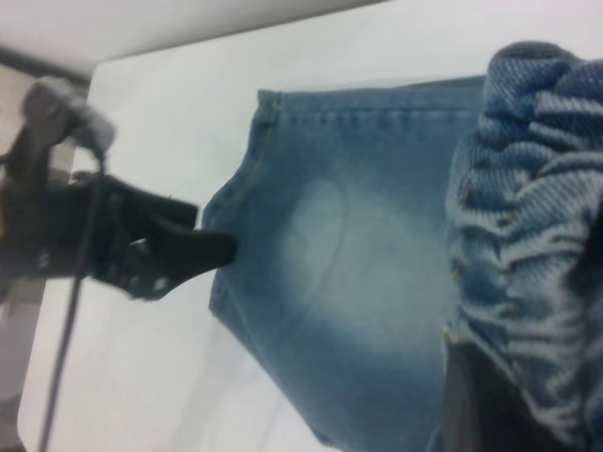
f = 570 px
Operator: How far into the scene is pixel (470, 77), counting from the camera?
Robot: 32.8 centimeters
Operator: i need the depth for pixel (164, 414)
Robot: 55.1 centimeters
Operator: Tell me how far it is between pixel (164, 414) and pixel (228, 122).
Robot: 28.5 centimeters
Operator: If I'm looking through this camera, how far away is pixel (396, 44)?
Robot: 37.9 centimeters
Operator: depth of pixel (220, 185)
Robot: 53.2 centimeters
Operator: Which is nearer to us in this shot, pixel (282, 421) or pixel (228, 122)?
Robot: pixel (282, 421)
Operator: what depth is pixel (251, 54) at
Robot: 52.4 centimeters
